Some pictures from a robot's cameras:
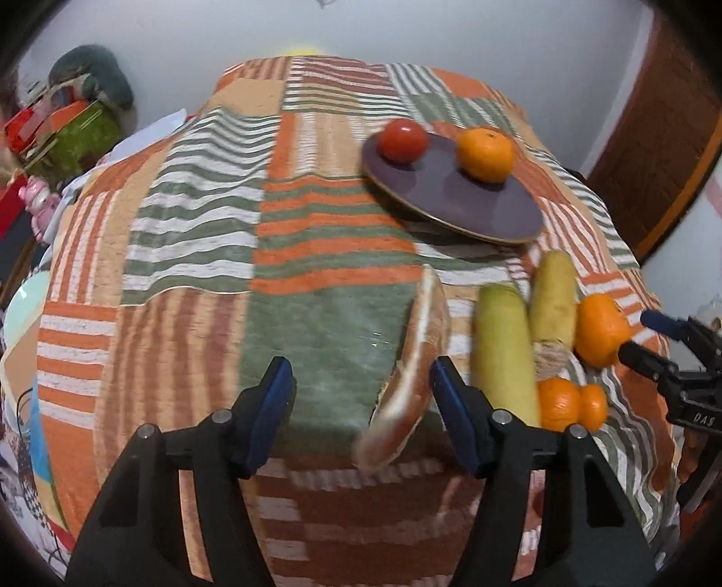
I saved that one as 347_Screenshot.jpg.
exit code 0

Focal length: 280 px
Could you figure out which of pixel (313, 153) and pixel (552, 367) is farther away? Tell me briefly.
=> Pixel (313, 153), by depth.
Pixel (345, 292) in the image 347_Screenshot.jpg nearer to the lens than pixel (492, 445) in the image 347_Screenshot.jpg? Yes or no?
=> No.
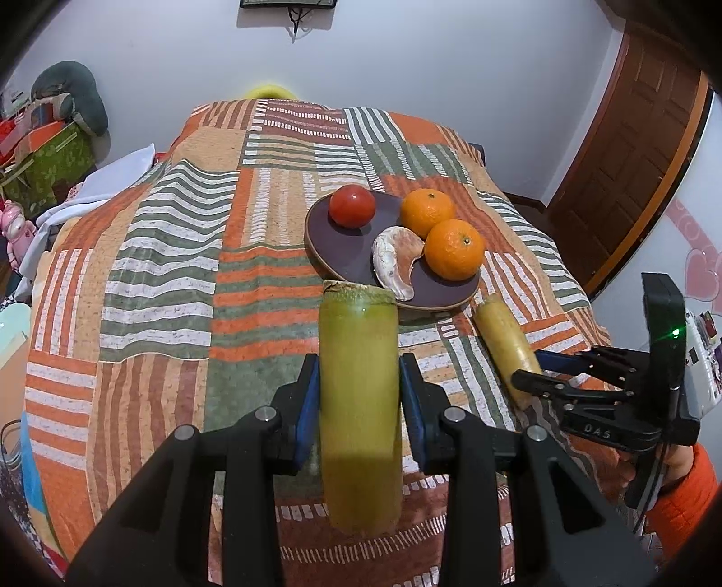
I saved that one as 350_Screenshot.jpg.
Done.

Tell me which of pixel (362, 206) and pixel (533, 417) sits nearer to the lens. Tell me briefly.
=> Pixel (533, 417), by the look of it.
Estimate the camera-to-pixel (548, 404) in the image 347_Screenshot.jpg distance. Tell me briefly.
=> Around 11.5 cm.
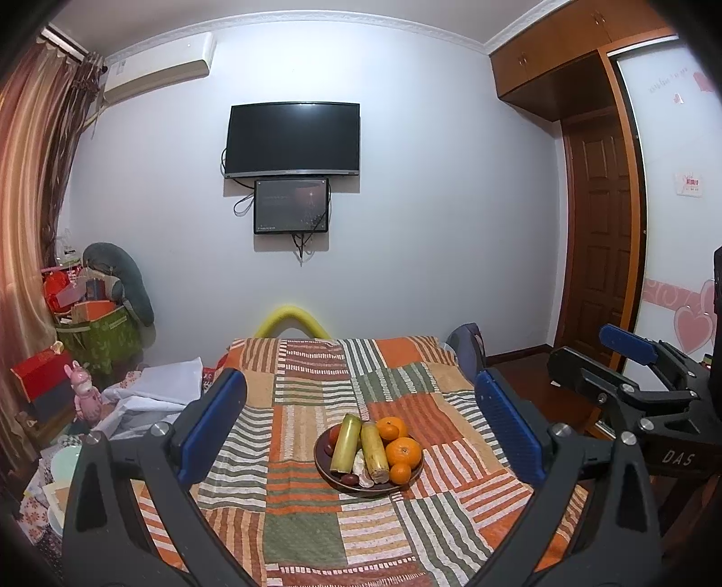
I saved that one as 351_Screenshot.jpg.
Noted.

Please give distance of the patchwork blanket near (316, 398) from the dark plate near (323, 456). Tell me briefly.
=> approx 22.6 cm
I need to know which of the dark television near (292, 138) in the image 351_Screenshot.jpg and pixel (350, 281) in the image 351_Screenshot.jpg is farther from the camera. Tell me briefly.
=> Pixel (350, 281) in the image 351_Screenshot.jpg is further away.
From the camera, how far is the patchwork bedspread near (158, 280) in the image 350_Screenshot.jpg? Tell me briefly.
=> That's 20.2 cm.
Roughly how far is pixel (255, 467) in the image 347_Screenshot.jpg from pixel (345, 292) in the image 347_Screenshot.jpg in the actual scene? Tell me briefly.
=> 11.9 cm
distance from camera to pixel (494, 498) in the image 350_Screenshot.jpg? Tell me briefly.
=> Its depth is about 4.4 cm.
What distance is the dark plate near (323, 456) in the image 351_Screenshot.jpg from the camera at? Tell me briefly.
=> Depth: 41.9 cm.
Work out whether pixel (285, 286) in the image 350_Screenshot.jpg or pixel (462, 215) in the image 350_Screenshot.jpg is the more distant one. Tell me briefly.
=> Pixel (462, 215) in the image 350_Screenshot.jpg, it's more distant.
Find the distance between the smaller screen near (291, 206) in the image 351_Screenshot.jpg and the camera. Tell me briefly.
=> Maybe 135.0 cm.
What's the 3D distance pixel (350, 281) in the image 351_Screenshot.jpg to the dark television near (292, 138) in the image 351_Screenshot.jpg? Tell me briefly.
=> Around 86.6 cm, point to point.
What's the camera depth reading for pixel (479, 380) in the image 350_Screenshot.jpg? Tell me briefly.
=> It's roughly 21.3 cm from the lens.
